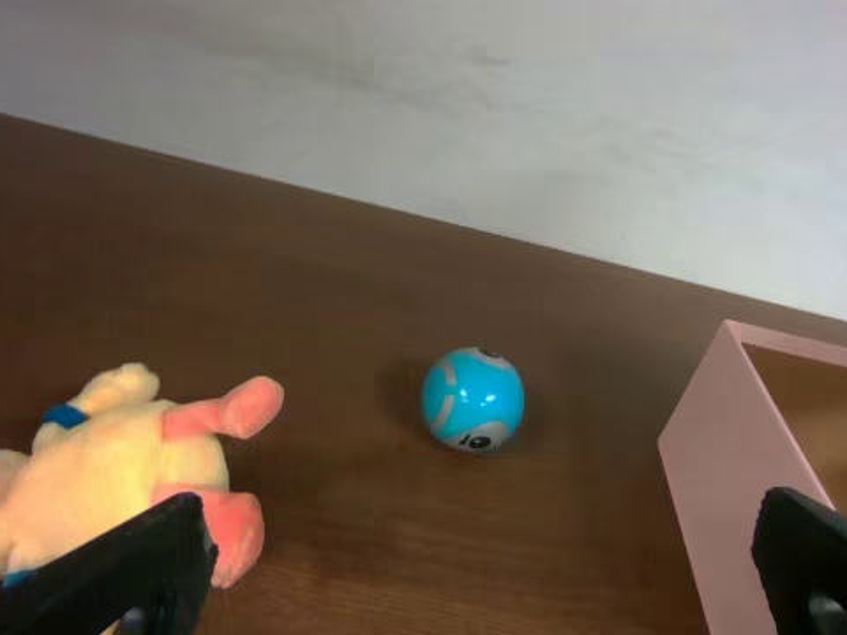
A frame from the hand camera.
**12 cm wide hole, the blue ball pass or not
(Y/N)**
Y

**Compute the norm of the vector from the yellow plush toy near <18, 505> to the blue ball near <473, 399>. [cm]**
approx. 19.8 cm

